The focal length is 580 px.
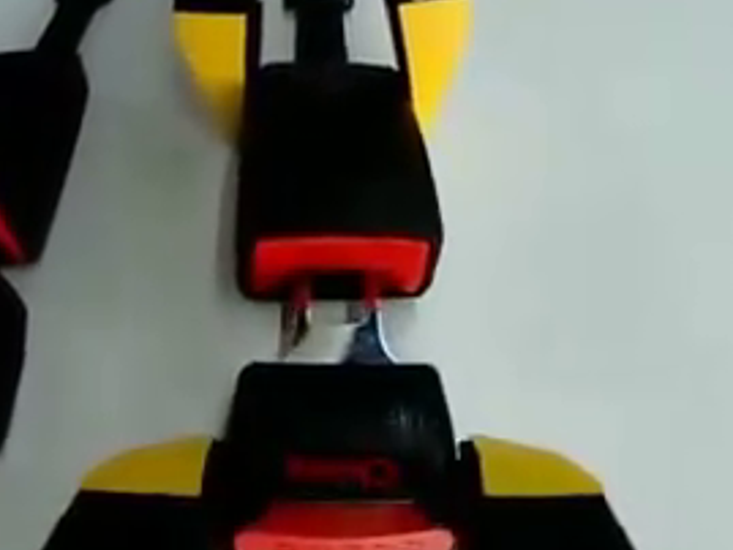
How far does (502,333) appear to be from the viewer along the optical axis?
0.530ft

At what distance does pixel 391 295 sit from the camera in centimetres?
15.6

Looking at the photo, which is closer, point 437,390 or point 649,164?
point 437,390

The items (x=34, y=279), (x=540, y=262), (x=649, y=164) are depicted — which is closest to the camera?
(x=34, y=279)

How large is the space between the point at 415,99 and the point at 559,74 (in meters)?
0.09

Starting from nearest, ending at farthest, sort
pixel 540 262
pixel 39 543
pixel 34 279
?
pixel 39 543 < pixel 34 279 < pixel 540 262

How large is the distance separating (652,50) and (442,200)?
5.78 inches

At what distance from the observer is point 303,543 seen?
0.359ft

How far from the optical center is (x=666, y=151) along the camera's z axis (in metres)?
0.20

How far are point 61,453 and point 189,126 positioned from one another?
0.11m

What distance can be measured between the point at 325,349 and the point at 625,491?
3.67 inches

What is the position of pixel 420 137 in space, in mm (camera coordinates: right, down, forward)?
(15, -38, 156)

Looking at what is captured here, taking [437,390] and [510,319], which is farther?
[510,319]

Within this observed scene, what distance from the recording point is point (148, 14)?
207mm

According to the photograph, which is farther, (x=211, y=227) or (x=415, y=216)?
(x=211, y=227)

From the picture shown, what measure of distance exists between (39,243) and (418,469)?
11.8 cm

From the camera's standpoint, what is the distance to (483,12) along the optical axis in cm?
22.9

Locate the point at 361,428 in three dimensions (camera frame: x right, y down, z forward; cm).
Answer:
(-0.1, 3.3, 11.9)

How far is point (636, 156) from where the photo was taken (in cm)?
20.0

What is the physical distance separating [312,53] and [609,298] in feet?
0.42

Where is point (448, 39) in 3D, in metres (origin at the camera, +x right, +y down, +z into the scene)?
(0.024, -0.066, 0.153)

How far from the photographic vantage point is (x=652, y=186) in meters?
0.19

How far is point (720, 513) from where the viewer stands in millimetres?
141
